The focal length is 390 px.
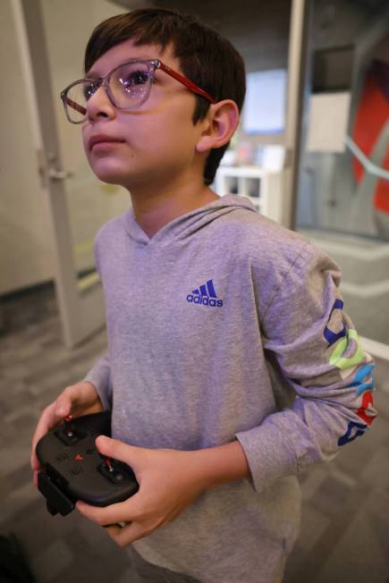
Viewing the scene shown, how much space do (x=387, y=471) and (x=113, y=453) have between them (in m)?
1.19

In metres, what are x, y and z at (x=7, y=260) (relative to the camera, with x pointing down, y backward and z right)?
(-0.21, -2.69, -1.30)

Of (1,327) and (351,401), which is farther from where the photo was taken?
(1,327)

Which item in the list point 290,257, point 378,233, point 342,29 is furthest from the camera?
point 378,233

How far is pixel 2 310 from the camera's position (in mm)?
2609

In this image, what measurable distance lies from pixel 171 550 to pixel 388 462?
1.04 meters

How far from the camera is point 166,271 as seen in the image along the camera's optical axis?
52 centimetres

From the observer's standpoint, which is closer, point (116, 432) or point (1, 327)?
point (116, 432)

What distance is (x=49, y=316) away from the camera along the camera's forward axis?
2645 mm

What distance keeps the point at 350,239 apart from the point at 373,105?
0.99m

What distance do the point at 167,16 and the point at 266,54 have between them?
262 cm

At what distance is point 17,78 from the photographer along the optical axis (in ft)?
8.25

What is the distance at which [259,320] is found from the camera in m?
0.48

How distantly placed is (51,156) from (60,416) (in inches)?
64.4

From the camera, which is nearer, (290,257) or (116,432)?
(290,257)

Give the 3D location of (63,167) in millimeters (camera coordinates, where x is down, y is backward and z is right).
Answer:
(-637, -1988, -676)

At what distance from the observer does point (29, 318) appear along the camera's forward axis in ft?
8.53

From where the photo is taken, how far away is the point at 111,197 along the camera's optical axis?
7.86 feet

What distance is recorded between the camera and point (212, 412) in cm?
51

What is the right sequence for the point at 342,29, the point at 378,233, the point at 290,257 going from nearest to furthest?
the point at 290,257, the point at 342,29, the point at 378,233

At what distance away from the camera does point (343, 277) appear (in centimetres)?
262

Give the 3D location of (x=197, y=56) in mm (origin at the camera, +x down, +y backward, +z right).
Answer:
(-300, -495, 3)

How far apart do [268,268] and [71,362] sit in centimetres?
182
